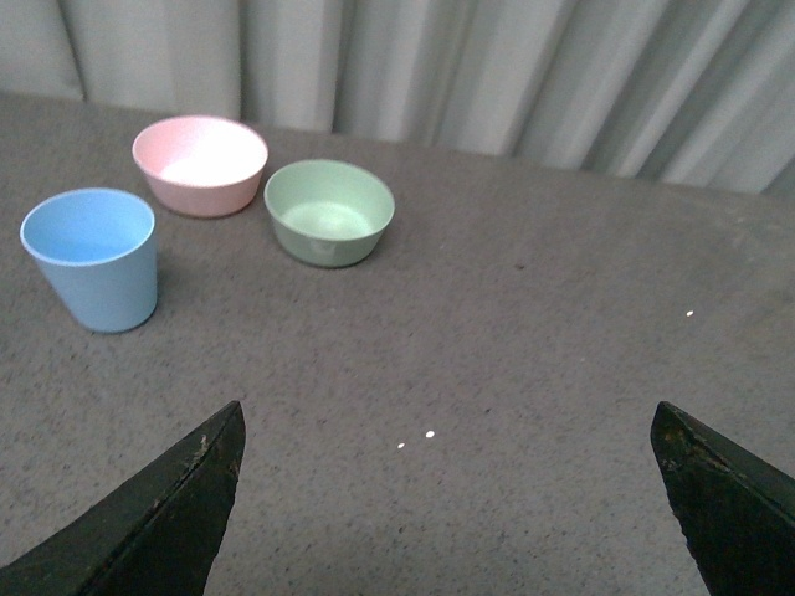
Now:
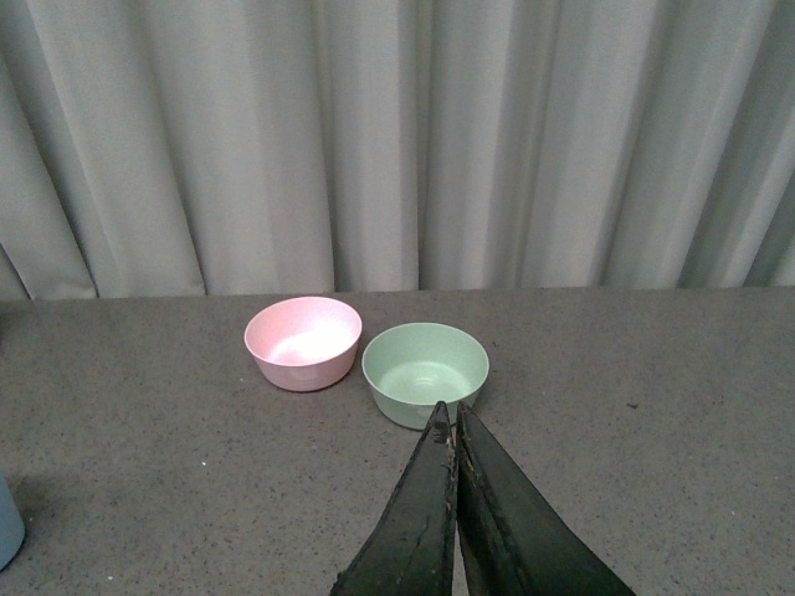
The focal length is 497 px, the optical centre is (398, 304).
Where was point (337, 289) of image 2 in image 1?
[242, 119]
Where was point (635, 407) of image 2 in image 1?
[521, 268]
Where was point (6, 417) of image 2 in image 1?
out of view
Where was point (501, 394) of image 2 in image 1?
[401, 242]
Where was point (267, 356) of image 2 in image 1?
[158, 174]
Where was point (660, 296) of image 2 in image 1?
[563, 175]
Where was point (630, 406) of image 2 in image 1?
[517, 267]
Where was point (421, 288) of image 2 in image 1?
[335, 132]
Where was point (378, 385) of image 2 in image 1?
[279, 217]
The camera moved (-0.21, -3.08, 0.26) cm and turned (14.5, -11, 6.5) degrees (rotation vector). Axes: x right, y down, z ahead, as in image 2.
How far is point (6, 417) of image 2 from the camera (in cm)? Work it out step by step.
In image 1: out of view, so can't triangulate
Estimated depth ~ 46.8 cm
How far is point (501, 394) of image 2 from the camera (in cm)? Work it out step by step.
In image 1: (401, 242)
Lens distortion: small
Without the rotation = (401, 242) rotated by (-14.5, 11, -6.5) degrees = (498, 363)
Disparity in y = 363 - 394 = -31 px
Pixels from centre = 363 - 304 = 59 px
Depth = (focal length * move down - pixels from centre * move ahead) / disparity = (497 * (-3.08) - 59 * 0.26) / (-31) = (-1530.76 - 15.34) / (-31) = -1546.1 / (-31) = 49.9 cm
